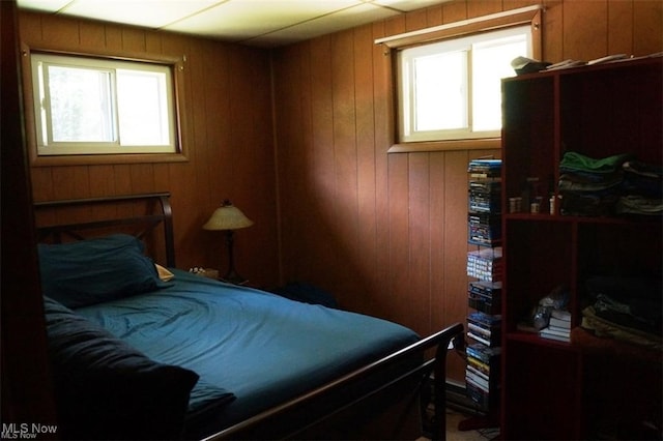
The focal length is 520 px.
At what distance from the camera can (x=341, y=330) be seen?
2.25 m

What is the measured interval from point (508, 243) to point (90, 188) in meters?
2.46

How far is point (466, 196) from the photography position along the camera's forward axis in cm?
301

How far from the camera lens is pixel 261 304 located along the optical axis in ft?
8.84

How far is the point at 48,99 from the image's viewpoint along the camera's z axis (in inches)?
122

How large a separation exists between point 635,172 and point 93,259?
8.62 feet

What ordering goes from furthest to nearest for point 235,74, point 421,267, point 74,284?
point 235,74, point 421,267, point 74,284

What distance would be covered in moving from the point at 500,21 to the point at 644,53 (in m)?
0.75

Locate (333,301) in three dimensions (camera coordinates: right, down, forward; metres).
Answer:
(0.01, 0.56, 3.62)

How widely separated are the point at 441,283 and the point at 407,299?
0.30m

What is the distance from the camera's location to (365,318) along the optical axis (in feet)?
7.97

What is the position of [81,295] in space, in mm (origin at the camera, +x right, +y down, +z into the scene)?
(-1284, 385, 2688)

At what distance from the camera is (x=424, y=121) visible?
131 inches

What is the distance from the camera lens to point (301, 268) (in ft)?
13.4

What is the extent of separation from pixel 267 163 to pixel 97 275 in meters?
1.73

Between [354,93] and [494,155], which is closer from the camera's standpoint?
[494,155]

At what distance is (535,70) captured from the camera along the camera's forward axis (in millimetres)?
2301

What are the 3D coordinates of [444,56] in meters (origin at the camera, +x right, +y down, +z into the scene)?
(0.69, -0.99, 3.17)

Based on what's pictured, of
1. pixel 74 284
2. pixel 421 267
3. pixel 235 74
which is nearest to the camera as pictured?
pixel 74 284

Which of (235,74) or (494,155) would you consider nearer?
(494,155)

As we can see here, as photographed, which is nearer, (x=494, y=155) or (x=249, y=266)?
(x=494, y=155)

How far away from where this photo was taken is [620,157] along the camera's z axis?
6.92 feet

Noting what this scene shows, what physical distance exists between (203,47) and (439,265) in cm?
224
